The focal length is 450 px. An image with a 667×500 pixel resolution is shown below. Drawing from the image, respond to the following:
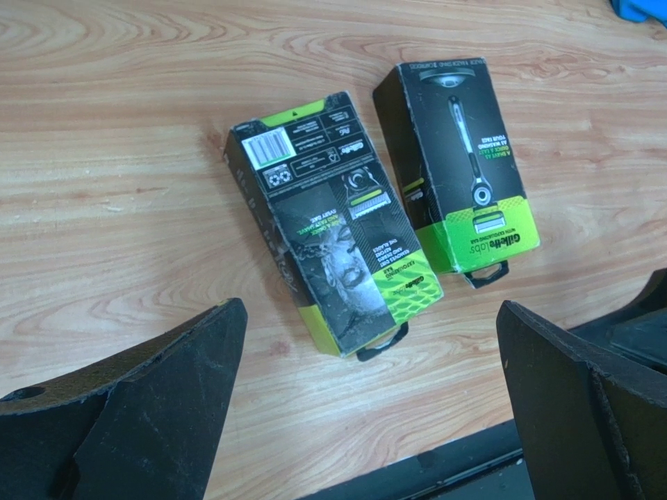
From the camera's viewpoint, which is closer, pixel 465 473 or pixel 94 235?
pixel 94 235

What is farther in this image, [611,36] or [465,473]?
[611,36]

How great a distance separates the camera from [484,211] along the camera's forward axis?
381mm

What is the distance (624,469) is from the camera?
70 millimetres

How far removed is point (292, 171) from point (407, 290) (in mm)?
124

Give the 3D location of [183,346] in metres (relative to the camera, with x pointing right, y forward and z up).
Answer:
(-0.034, 0.105, -0.022)

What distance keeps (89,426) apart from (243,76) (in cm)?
36.0

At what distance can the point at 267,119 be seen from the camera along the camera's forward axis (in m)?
0.328

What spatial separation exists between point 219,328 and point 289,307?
9.53 inches

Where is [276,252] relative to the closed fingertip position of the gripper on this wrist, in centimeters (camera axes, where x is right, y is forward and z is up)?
(-5.5, 19.4, 1.8)

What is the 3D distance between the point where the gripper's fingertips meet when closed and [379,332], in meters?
0.189

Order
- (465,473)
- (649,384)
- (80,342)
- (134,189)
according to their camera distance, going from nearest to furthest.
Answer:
1. (649,384)
2. (80,342)
3. (134,189)
4. (465,473)

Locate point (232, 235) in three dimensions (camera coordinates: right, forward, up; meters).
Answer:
(-0.078, 0.362, 0.012)

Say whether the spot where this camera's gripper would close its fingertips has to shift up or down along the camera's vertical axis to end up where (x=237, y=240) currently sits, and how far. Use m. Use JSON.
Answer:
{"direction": "up", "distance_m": 0.028}

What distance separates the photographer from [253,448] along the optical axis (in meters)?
0.342

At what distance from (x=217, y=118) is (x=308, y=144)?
0.088 metres

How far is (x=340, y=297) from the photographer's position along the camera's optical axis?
327mm

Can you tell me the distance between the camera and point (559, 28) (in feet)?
1.714

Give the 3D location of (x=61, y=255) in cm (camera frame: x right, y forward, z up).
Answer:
(-18.5, 32.4, -0.4)

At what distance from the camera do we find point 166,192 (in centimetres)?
35.2

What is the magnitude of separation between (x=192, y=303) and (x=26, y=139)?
158mm

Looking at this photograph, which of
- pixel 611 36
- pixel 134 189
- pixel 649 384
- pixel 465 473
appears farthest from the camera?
pixel 611 36

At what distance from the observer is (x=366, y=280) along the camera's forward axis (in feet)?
1.102

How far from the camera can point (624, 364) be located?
0.293 feet

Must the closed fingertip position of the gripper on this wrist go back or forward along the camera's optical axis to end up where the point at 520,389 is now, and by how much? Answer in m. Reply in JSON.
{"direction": "back", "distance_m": 0.028}

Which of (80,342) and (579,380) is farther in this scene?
(80,342)

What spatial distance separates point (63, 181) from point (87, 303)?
0.087 metres
